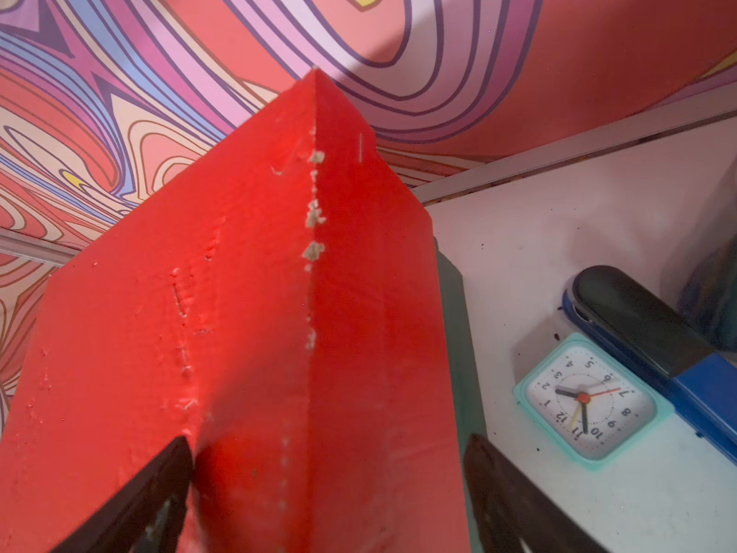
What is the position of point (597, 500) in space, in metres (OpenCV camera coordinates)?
(0.148, 0.137, 0.224)

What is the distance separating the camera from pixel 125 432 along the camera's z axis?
121mm

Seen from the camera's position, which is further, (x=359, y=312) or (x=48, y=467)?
(x=48, y=467)

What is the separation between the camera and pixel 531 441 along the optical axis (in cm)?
24.9

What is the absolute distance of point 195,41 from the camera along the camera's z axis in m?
0.225

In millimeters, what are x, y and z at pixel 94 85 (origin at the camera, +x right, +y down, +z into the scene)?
(-251, -164, 255)

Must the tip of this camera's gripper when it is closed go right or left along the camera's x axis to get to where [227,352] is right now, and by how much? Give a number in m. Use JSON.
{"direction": "left", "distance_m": 0.036}

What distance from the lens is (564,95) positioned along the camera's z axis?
10.55 inches

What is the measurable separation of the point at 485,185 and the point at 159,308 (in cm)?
30.7

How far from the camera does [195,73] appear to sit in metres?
0.248

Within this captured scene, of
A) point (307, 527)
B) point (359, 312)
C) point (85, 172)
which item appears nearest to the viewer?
point (307, 527)

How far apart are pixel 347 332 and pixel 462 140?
27.6 cm

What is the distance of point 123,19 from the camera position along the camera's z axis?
0.688 ft

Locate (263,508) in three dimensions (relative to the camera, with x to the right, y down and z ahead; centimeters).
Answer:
(-2.6, 5.3, 7.4)

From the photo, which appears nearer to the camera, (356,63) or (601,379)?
(601,379)

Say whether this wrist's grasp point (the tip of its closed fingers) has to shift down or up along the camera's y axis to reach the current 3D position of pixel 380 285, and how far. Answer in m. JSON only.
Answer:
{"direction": "up", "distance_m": 0.048}

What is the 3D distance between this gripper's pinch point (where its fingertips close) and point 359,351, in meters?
0.030

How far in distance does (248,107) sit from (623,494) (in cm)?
39.4

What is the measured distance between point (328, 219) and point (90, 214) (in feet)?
1.871

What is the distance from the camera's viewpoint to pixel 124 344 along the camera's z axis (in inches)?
5.64

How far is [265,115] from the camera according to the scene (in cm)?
12.7

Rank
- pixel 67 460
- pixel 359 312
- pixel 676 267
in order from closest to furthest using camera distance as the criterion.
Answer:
pixel 359 312, pixel 67 460, pixel 676 267

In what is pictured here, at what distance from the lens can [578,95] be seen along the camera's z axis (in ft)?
0.878

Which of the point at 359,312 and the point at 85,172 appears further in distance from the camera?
the point at 85,172

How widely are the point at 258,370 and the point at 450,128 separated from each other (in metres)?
0.284

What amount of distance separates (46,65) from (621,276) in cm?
46.1

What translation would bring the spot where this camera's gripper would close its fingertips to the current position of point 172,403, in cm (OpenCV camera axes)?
(-6.2, -0.7, 1.3)
